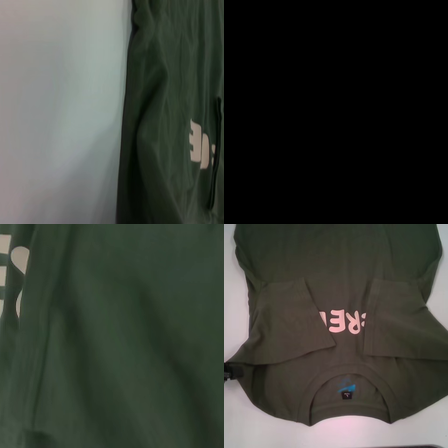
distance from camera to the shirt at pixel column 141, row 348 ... 26 centimetres.
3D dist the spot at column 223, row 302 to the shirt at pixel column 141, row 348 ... 5 centimetres.
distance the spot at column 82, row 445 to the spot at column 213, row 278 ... 11 centimetres.
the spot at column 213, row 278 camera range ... 24 centimetres.
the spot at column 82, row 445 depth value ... 28 centimetres.
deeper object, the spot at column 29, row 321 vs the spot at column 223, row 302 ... The spot at column 29, row 321.
